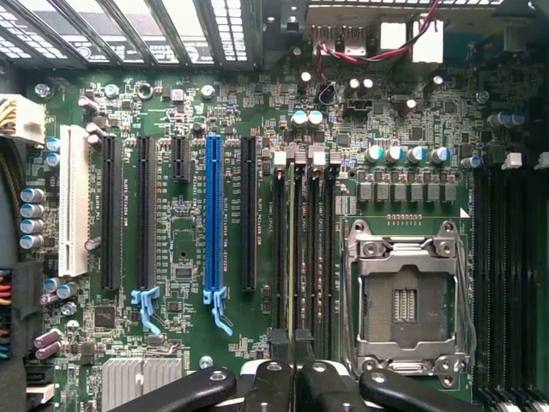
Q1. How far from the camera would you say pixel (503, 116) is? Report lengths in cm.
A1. I'd say 20.4 centimeters.

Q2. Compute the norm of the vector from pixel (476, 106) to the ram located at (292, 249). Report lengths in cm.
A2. Approximately 14.7 centimeters.

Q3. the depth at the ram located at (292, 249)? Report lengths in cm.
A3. 20.3 centimeters or so.

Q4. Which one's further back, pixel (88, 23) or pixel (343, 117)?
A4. My answer is pixel (343, 117).

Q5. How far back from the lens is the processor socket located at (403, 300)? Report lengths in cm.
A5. About 20.6 centimeters from the camera.

